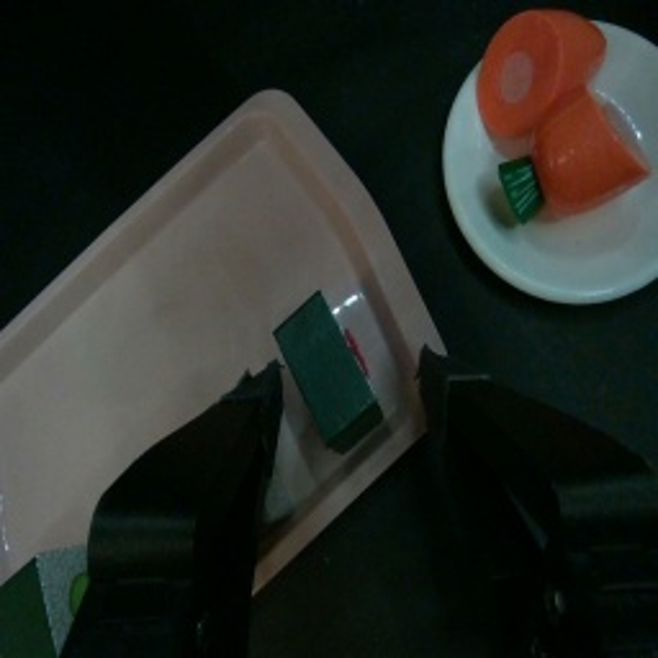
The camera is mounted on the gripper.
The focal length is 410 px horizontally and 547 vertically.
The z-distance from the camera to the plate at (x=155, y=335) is 7.8 in.
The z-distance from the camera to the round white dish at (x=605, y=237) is 6.4 in.
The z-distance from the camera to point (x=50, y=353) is 8.3 in.
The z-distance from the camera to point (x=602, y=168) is 5.7 in.
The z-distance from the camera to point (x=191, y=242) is 8.2 in.
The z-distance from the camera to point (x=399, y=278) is 6.7 in.
